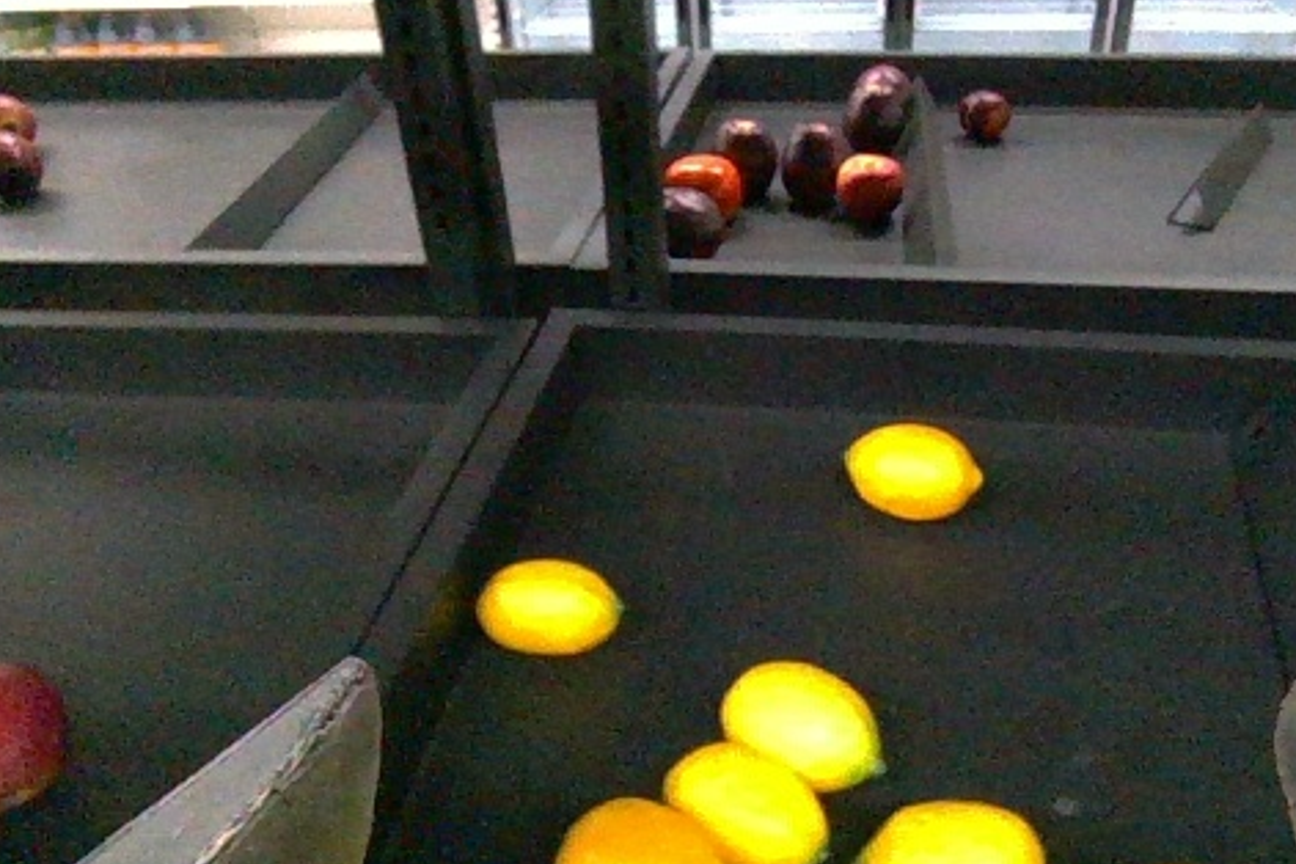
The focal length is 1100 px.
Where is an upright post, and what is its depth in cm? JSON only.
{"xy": [419, 50], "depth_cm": 80.1}
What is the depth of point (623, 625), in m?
0.704
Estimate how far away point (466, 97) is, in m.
0.841
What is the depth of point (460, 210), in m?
0.870
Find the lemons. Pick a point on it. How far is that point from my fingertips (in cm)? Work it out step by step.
Where the fingertips would meet: pixel (824, 708), depth: about 10.0 cm
Lemons: pixel (802, 722), depth: about 57.4 cm
Ahead = object depth - fingertip depth = 57.4 - 10.0 = 47.4 cm
Right of the fingertips: about 2.6 cm
Down from the fingertips: about 11.4 cm
Total distance = sqrt(ahead^2 + right^2 + down^2) = sqrt(47.4^2 + 2.6^2 + 11.4^2) = 48.8 cm
